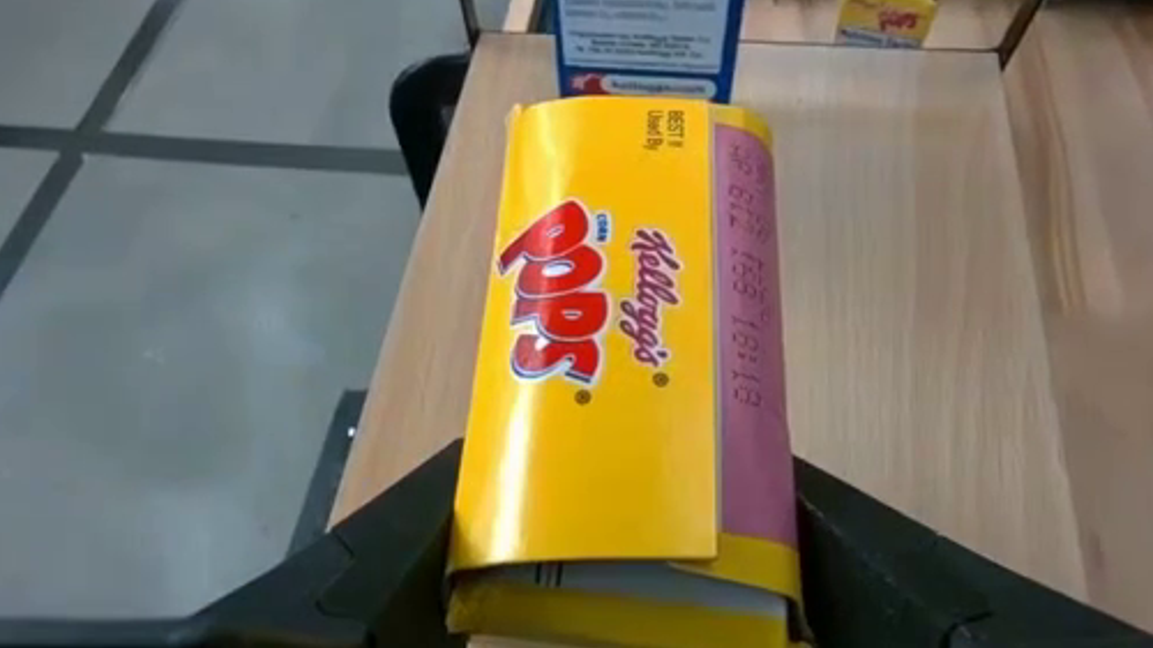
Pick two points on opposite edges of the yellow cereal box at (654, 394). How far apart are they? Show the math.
Actual span ~ 3.6 cm
Edges: (469, 410), (782, 383)
Apparent span = sqrt((782 - 469)**2 + (410 - 383)**2) = 314 px
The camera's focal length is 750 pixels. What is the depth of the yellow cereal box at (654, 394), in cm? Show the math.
Depth = focal length * actual span / apparent span = 750 * 3.6 / 314 = 8.6 cm
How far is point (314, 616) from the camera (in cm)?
5.8
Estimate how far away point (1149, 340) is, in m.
0.360
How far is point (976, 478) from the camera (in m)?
0.192
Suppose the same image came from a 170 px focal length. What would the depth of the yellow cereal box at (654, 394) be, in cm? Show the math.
Depth = focal length * actual span / apparent span = 170 * 3.6 / 314 = 1.9 cm
